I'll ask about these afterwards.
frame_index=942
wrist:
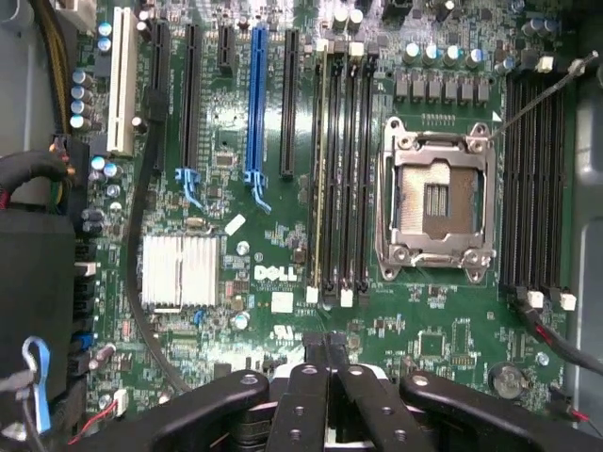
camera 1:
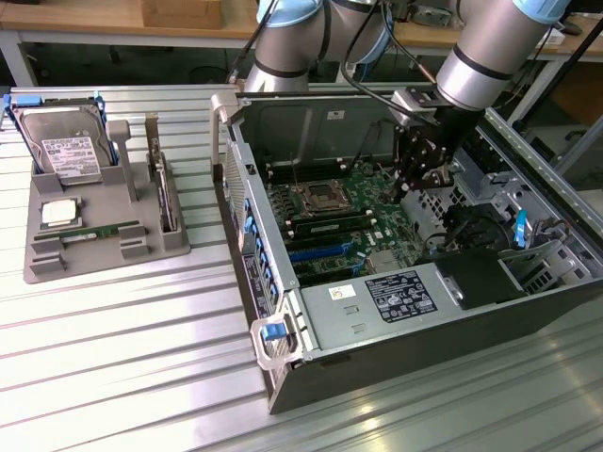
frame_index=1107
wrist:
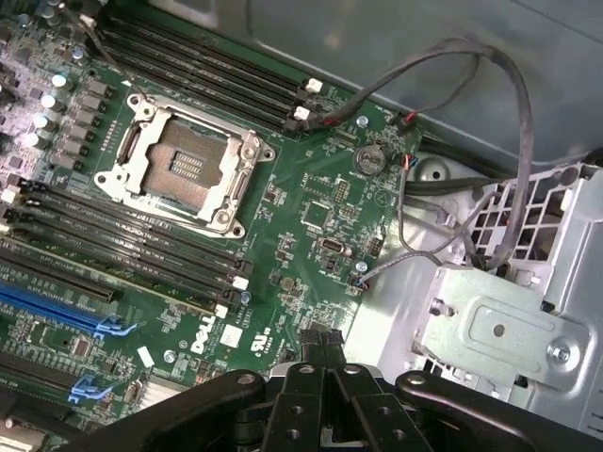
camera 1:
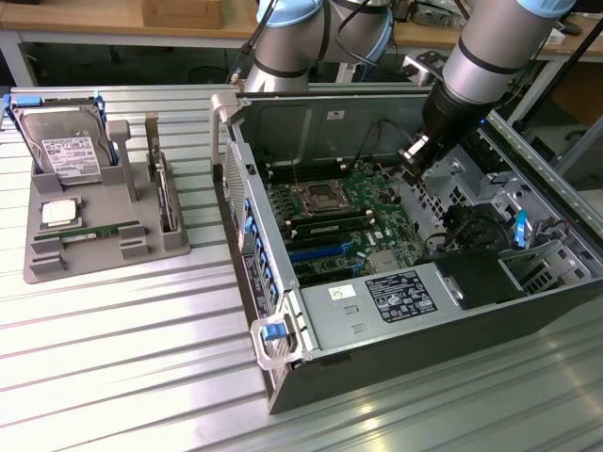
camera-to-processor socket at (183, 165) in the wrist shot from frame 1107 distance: 245 millimeters
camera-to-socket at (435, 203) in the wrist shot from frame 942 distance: 235 millimeters
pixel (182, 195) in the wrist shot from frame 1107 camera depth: 243 millimeters
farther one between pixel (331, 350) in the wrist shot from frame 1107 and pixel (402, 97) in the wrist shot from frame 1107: pixel (402, 97) in the wrist shot from frame 1107
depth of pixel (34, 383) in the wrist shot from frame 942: 140 millimeters
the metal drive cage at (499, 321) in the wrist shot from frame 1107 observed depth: 182 millimeters
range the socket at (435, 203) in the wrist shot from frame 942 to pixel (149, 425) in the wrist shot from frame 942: 204 millimeters
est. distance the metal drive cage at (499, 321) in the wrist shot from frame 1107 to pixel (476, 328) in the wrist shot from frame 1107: 13 millimeters
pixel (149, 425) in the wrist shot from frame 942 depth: 80 millimeters
